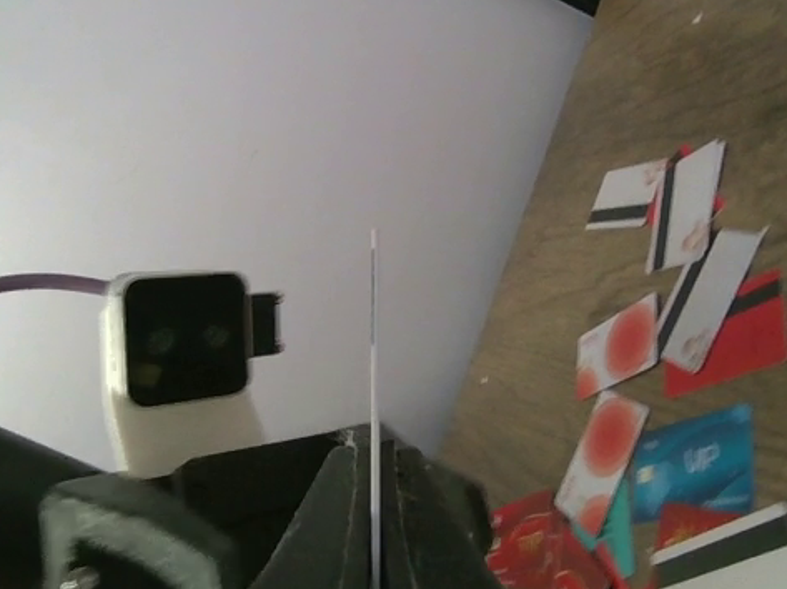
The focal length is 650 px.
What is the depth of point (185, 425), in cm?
20.5
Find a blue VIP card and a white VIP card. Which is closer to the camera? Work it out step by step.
Blue VIP card: at (694, 463), depth ≈ 34.5 cm
White VIP card: at (691, 180), depth ≈ 44.3 cm
Compare the depths: 34.5 < 44.3
Answer: blue VIP card
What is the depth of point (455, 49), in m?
0.77
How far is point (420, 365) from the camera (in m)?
0.75
